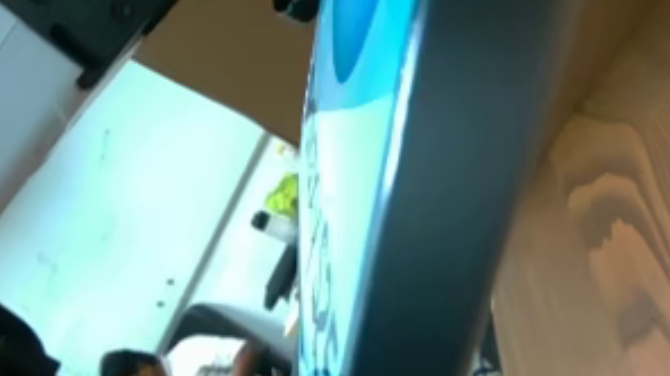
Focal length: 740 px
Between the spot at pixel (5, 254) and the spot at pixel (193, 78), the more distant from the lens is the spot at pixel (5, 254).
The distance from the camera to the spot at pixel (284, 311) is 2.75 m.
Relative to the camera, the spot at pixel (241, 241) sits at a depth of 2.81 m.
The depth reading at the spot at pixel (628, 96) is 0.72 m.
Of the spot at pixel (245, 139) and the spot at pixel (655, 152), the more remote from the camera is the spot at pixel (245, 139).
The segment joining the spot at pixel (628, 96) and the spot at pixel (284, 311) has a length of 2.16 m.
